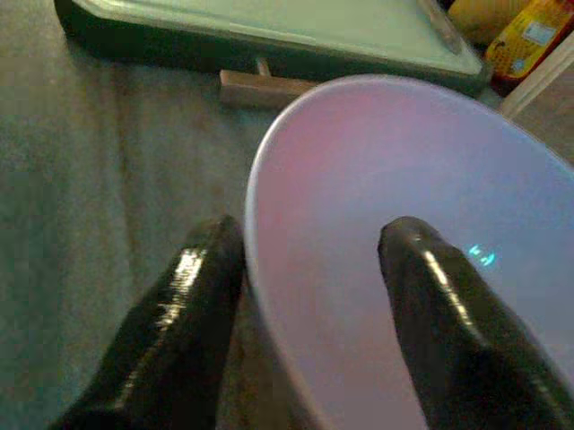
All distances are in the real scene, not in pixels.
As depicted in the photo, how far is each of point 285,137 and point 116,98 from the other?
10.6 centimetres

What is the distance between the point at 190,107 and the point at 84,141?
53 millimetres

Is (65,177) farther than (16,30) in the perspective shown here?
No

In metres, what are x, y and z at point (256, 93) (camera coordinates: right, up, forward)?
(-0.016, 0.062, 0.192)

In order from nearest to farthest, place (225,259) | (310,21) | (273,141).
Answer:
(225,259) < (273,141) < (310,21)

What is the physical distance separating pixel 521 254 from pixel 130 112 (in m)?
0.197

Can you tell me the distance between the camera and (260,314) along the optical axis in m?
0.080

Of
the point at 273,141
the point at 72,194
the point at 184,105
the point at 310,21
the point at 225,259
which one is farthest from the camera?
the point at 310,21

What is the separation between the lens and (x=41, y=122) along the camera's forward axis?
15.8 cm

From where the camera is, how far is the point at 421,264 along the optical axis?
7.6cm

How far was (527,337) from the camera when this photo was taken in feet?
0.193

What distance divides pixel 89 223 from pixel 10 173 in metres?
0.039

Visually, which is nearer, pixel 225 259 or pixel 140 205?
pixel 225 259

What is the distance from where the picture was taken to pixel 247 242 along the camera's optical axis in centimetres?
9.3

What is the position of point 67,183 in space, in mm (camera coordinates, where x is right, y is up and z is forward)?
(-87, 11, 144)

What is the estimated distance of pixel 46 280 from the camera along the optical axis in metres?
0.122

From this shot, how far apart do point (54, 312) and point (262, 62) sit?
0.513 feet

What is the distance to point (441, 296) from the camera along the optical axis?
67mm

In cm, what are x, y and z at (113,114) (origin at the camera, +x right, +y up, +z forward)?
(-8.2, 4.6, 17.0)

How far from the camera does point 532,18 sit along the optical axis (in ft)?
0.923

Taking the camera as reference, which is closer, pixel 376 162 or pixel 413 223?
pixel 413 223

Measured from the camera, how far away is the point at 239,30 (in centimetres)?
19.8

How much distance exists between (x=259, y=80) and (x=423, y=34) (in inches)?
5.82
